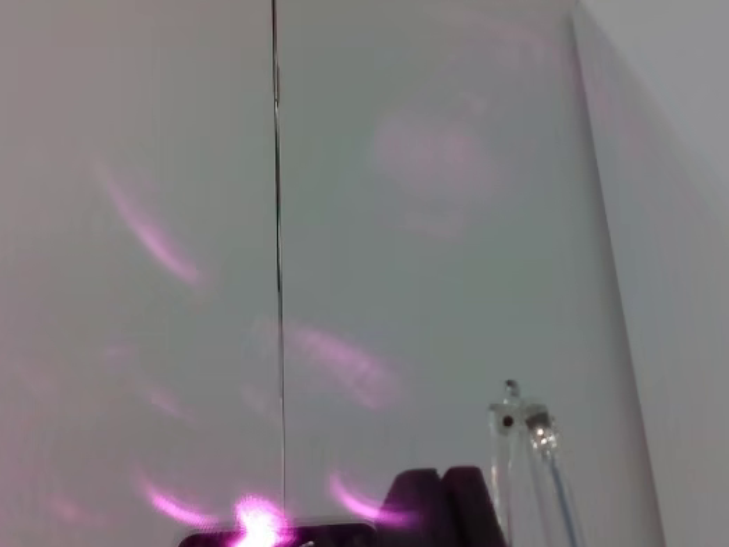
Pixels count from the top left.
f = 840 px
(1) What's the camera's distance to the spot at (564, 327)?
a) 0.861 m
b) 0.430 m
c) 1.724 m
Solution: a)
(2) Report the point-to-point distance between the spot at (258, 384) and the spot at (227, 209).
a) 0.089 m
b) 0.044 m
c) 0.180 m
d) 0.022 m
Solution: c)
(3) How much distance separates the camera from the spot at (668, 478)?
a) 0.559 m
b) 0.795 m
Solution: b)
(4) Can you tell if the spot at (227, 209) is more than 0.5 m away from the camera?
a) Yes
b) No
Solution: a)
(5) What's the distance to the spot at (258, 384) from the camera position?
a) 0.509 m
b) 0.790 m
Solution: b)
